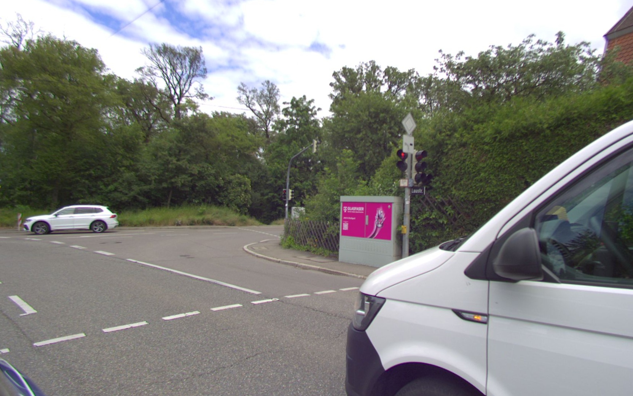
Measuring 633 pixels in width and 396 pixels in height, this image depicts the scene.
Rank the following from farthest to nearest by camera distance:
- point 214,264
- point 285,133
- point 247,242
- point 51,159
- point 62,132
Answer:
1. point 285,133
2. point 62,132
3. point 51,159
4. point 247,242
5. point 214,264

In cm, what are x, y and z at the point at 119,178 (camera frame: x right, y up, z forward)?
(-1618, 151, 3142)

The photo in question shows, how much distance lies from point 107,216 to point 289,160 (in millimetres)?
18801

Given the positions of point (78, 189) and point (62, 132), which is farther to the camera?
point (62, 132)

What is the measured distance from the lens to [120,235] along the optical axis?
22.4 m

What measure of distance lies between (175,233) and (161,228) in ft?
15.2

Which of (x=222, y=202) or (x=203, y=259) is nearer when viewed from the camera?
(x=203, y=259)

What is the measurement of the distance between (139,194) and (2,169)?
9325 millimetres

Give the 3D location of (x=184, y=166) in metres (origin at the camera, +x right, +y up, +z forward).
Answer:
(-11.01, 2.47, 31.51)

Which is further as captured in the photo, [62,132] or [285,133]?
[285,133]

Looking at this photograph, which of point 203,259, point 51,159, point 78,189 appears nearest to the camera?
point 203,259

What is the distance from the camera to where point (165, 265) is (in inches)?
411

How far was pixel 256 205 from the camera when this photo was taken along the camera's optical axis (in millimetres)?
37114

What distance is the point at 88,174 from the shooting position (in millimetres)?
30245

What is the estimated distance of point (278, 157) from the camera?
42765mm

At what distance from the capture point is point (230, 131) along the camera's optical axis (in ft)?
123

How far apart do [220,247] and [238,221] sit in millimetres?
14710

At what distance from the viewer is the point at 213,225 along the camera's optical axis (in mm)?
30238

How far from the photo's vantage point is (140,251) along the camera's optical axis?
46.1ft

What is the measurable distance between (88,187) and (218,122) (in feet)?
42.3

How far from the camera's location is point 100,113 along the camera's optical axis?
102 ft

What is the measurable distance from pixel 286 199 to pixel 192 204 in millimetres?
8663

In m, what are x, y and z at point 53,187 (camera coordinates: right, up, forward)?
(-20.53, 0.82, 30.07)
